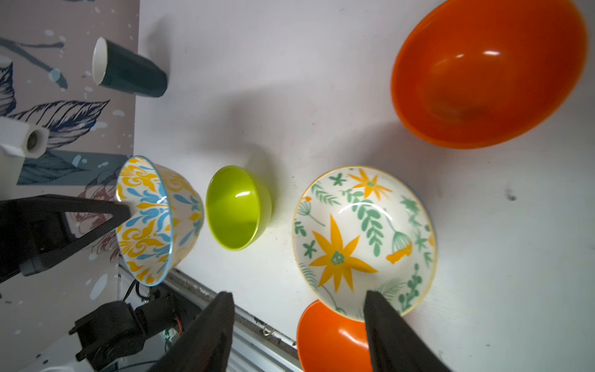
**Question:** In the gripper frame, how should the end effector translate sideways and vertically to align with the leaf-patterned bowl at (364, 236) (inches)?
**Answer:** 3 inches right and 2 inches down

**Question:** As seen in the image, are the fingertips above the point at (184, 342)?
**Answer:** yes

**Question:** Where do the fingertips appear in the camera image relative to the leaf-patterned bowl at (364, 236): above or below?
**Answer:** below

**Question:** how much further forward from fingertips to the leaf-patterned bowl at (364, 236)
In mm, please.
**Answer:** 106 millimeters

